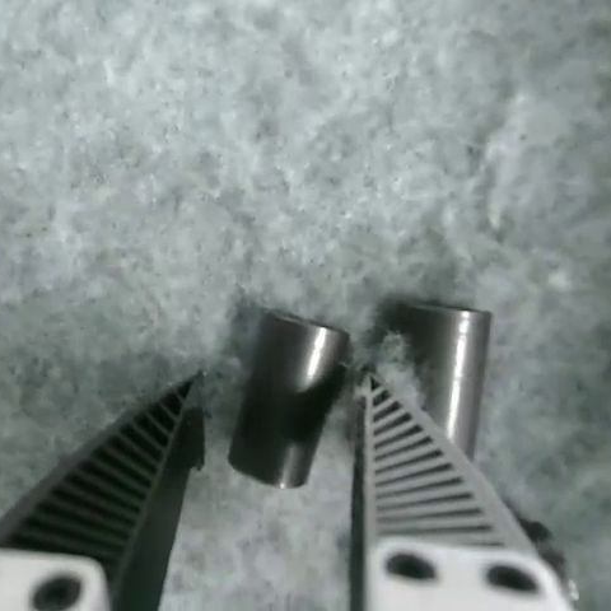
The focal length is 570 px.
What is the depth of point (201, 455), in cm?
13.4
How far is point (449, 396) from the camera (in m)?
0.12
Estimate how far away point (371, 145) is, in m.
0.13
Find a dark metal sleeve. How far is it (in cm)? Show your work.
Pixel: (287, 396)
Edge pixels: (270, 484), (310, 321)
Size in the image = √((310 − 270)² + (484 − 321)²) = 168 px
Real size ≈ 3.6 cm
Distance from the camera = focal length × real size ÷ size in the image = 570 × 3.6 ÷ 168 = 12.2 cm
